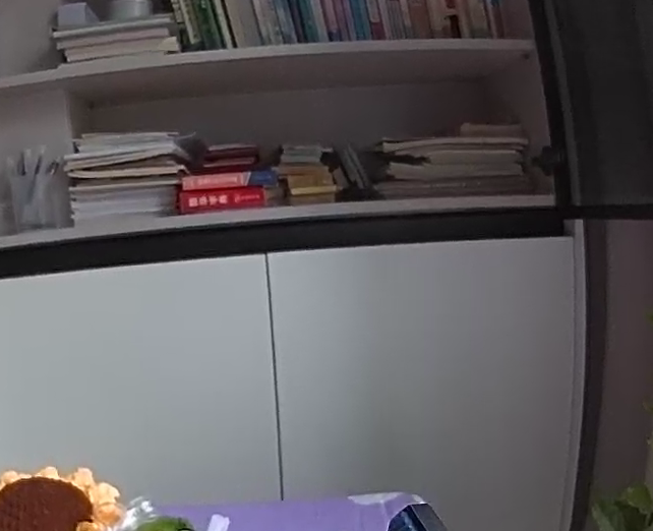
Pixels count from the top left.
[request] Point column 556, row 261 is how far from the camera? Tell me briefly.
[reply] The camera sees point column 556, row 261 at a depth of 101.1cm.
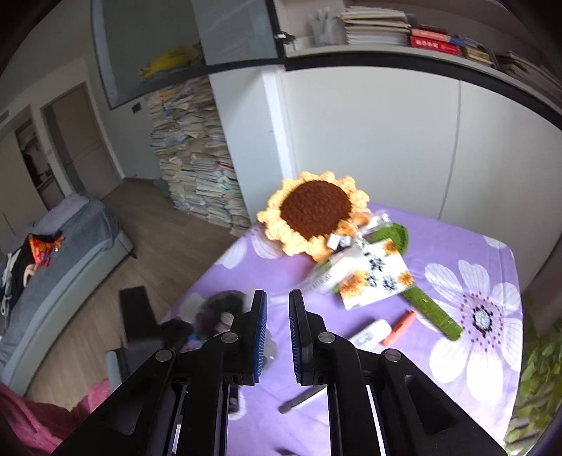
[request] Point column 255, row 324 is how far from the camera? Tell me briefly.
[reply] The camera sees point column 255, row 324 at a depth of 8.6cm.
